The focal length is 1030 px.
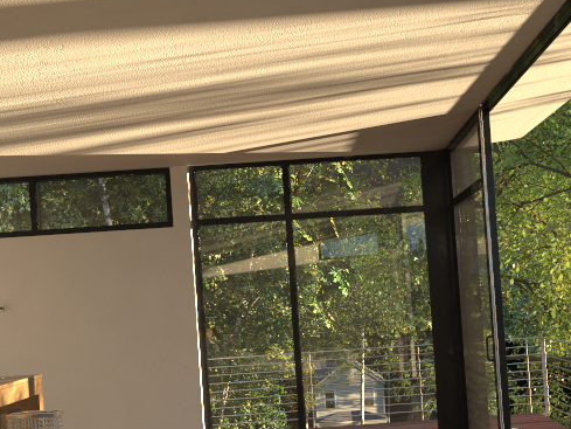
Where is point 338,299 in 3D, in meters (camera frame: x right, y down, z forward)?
(0.44, 0.71, 8.60)

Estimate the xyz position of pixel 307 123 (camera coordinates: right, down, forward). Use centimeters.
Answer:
(13, -52, 592)

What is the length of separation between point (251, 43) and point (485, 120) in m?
3.29

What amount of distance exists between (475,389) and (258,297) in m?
2.01

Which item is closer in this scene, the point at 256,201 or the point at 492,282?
the point at 492,282

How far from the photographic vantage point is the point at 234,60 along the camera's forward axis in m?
4.08

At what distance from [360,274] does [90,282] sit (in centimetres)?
223

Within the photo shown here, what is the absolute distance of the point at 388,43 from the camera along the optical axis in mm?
4373

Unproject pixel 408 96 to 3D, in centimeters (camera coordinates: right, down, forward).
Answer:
(68, -65, 575)

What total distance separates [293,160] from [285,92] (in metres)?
3.77

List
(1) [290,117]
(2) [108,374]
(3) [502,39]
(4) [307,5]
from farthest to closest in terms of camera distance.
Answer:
(2) [108,374] → (1) [290,117] → (3) [502,39] → (4) [307,5]

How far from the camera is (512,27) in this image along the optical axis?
4.57 m

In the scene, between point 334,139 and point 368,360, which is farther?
point 368,360

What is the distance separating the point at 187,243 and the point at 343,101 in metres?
3.40

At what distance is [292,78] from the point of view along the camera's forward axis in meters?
4.66

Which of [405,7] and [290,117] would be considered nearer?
[405,7]

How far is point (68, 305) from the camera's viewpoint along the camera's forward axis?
28.1 ft

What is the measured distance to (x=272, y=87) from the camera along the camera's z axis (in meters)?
4.74

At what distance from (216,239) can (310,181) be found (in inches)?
36.1

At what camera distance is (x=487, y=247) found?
6711 mm

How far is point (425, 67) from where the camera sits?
16.5 ft

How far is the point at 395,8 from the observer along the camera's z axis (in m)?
3.83

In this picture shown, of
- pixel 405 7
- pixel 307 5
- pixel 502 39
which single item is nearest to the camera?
pixel 307 5
